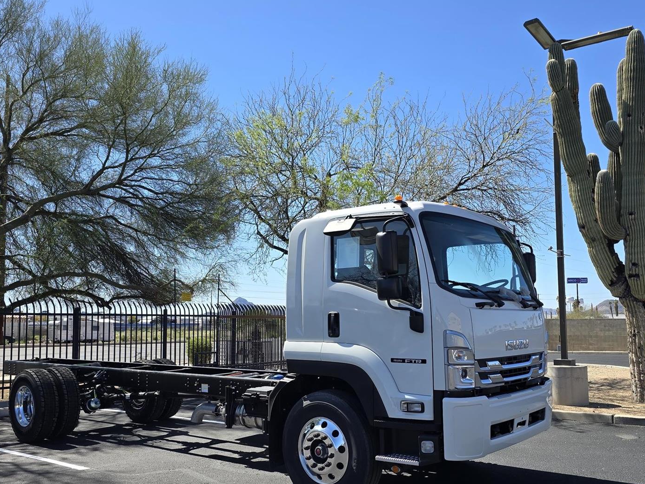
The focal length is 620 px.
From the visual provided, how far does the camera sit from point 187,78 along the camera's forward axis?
1647cm

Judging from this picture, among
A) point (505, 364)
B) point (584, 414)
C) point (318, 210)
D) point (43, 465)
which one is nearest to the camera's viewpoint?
point (505, 364)

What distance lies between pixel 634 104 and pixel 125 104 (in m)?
11.2

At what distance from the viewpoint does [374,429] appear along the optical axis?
18.0ft

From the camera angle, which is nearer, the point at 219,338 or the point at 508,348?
the point at 508,348

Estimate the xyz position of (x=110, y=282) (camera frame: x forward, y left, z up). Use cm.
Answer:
(1588, 535, -102)

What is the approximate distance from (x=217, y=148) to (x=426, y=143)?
17.9 feet

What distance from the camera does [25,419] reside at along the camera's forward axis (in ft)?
28.9

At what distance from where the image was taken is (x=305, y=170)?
1469 cm

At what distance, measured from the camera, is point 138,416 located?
1038cm

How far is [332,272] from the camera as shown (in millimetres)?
6039

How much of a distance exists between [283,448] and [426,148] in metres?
10.3

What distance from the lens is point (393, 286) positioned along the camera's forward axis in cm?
531

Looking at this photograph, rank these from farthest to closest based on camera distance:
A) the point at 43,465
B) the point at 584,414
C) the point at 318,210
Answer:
the point at 318,210, the point at 584,414, the point at 43,465

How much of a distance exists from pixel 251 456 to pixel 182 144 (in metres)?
10.4

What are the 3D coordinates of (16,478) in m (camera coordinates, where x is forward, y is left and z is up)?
(6.74, 3.33, -2.57)

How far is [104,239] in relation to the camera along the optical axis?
15.7 m

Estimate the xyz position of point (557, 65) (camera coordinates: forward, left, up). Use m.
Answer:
(12.04, -4.51, 3.36)

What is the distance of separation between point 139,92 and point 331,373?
1189cm

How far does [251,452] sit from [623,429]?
5.81 m

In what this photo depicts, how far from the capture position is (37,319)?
55.7ft

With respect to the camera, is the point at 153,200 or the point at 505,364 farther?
the point at 153,200

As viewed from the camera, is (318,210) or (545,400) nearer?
(545,400)
